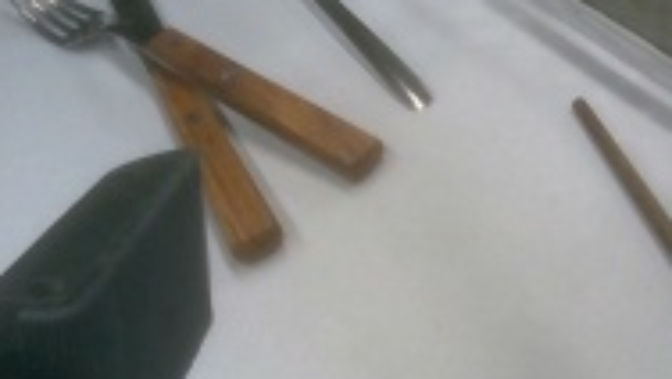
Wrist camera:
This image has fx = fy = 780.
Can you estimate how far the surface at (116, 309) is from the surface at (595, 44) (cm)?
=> Close to 23.1 centimeters.
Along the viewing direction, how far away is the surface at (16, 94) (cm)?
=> About 31.2 centimeters from the camera.
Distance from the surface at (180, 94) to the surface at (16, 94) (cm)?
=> Somewhere around 7.9 centimeters.
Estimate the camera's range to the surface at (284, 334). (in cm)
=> Maybe 21.8 centimeters.
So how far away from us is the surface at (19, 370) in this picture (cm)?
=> Somewhere near 6.8 centimeters.
